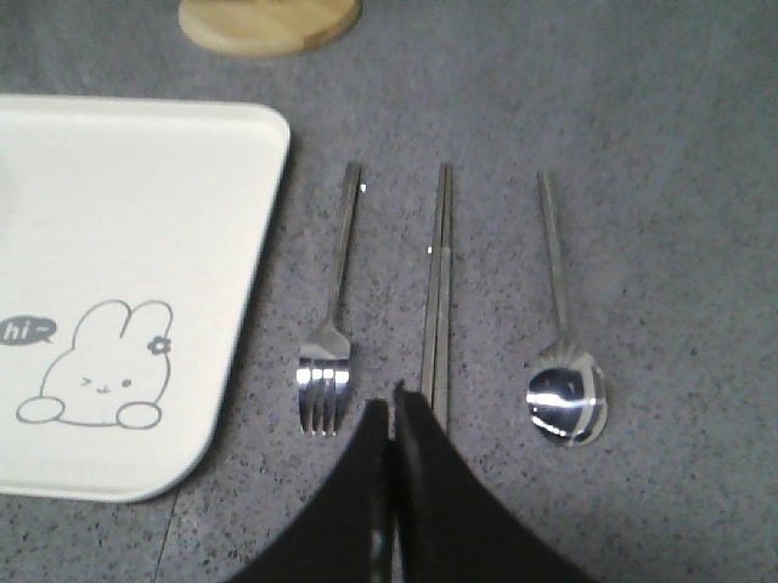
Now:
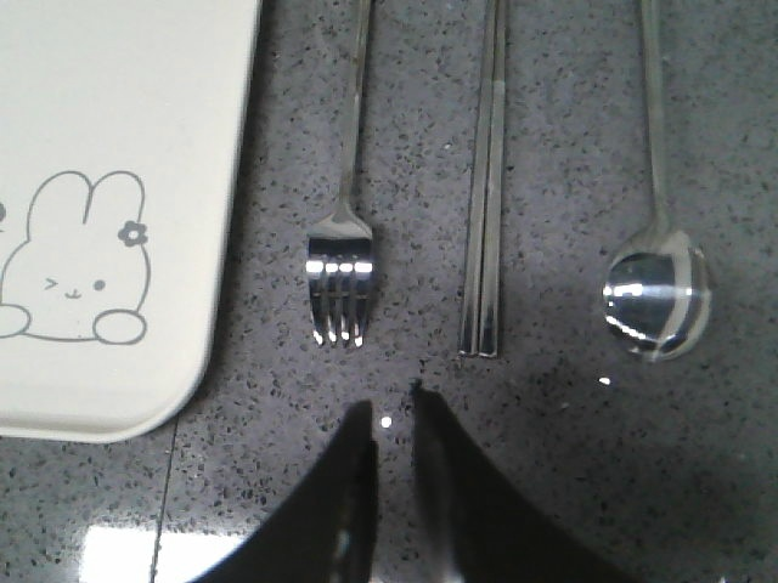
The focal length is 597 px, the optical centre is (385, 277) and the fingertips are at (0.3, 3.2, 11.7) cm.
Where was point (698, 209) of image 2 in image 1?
[594, 336]
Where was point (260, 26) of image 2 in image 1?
[276, 203]
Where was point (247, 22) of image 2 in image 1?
[266, 198]
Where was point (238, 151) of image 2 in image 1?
[251, 287]
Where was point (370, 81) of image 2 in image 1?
[352, 246]
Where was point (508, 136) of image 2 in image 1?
[453, 285]
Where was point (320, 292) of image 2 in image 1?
[306, 388]
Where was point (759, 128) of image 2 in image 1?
[633, 284]
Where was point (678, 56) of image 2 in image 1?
[573, 238]
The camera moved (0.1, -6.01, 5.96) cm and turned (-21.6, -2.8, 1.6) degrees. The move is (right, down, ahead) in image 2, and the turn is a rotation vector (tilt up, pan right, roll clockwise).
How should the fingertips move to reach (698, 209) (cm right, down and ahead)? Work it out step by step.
Same point in image 1: (594, 336)
Lens distortion: small
Without the rotation = (594, 336) rotated by (21.6, 2.8, -1.6) degrees = (635, 98)
Shift in y = 98 - 209 = -111 px
Pixels from centre = 98 - 277 = -179 px
Depth = (focal length * move down - pixels from centre * move ahead) / shift = (597 * (-6.01) - (-179) * 5.96) / (-111) = (-3587.97 - (-1066.84)) / (-111) = -2521.13 / (-111) = 22.7 cm
Right of the camera = (x - centre x) * depth / focal length = (698 - 385) * 22.7 / 597 = 11.9 cm
Down from the camera = (y - centre y) * depth / focal length = (209 - 277) * 22.7 / 597 = -2.6 cm
Offset = (right, down, depth) - fingertips = (11.9, -2.6, 22.7) - (0.3, 3.2, 11.7) = (11.6, -5.8, 11.0) cm
Between the fingers? no
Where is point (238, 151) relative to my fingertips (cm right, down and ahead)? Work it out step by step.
Same point in image 1: (251, 287)
Lens distortion: small
Without the rotation = (251, 287) rotated by (21.6, 2.8, -1.6) degrees = (271, 57)
Shift in y = 57 - 151 = -94 px
Pixels from centre = 57 - 277 = -220 px
Depth = (focal length * move down - pixels from centre * move ahead) / shift = (597 * (-6.01) - (-220) * 5.96) / (-94) = (-3587.97 - (-1311.2)) / (-94) = -2276.77 / (-94) = 24.2 cm
Right of the camera = (x - centre x) * depth / focal length = (238 - 385) * 24.2 / 597 = -6.0 cm
Down from the camera = (y - centre y) * depth / focal length = (151 - 277) * 24.2 / 597 = -5.1 cm
Offset = (right, down, depth) - fingertips = (-6.0, -5.1, 24.2) - (0.3, 3.2, 11.7) = (-6.3, -8.3, 12.5) cm
Between the fingers? no
